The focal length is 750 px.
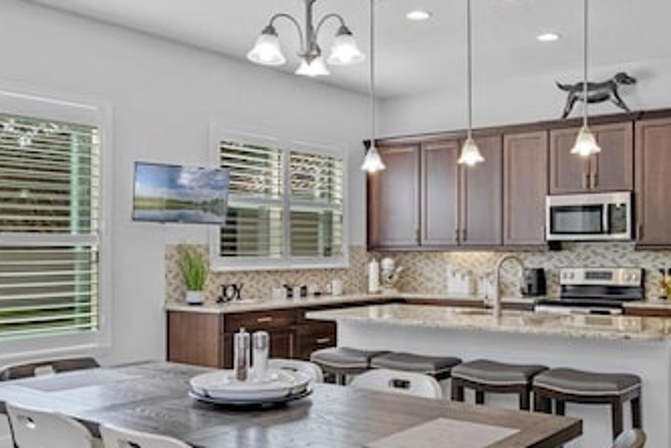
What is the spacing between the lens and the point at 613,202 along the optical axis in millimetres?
6327

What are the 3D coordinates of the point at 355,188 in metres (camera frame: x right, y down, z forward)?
(0.22, -0.37, 7.94)

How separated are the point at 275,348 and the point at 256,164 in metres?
1.74

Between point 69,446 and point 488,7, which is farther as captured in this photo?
point 488,7

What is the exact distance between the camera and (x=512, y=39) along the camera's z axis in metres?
5.93

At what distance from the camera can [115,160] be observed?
5657 millimetres

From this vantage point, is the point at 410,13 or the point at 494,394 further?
the point at 410,13

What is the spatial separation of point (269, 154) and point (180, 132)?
3.49 ft

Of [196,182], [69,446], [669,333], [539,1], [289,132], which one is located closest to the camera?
[69,446]

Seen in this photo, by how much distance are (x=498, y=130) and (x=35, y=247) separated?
4.19 meters

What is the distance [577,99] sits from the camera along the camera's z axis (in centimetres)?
679

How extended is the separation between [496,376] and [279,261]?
319 cm

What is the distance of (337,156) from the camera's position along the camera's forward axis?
25.4 ft

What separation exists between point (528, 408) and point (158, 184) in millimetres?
3246

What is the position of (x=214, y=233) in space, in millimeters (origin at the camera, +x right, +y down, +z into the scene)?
(-1017, 80, 6368)

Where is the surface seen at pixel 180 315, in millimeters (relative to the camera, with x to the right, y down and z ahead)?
(-1211, 721, 5889)

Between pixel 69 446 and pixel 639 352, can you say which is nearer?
pixel 69 446

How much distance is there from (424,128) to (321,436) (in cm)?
605

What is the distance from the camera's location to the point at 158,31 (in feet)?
19.0

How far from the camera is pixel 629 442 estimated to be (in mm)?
1975

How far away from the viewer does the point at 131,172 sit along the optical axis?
5.76 m

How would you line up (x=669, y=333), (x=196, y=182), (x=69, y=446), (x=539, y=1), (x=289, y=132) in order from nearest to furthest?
(x=69, y=446) < (x=669, y=333) < (x=539, y=1) < (x=196, y=182) < (x=289, y=132)

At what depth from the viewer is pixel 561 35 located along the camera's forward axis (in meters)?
5.82
